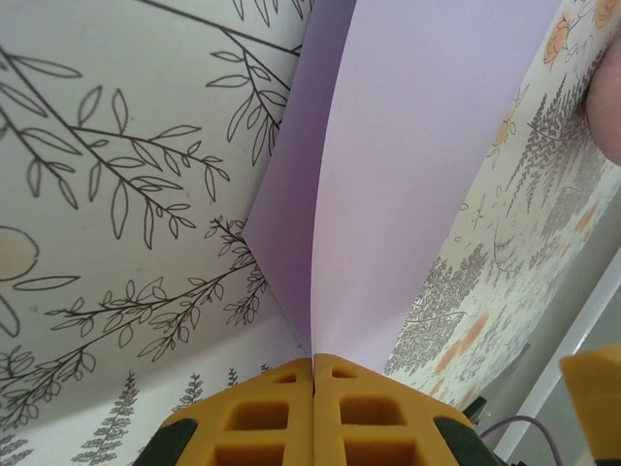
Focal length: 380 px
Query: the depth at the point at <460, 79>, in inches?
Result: 4.8in
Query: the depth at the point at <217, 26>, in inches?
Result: 2.5in
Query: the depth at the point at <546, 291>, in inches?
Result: 19.8in
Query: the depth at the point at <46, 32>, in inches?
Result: 1.9in
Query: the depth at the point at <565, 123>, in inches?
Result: 8.7in
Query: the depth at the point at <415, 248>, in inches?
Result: 6.0in
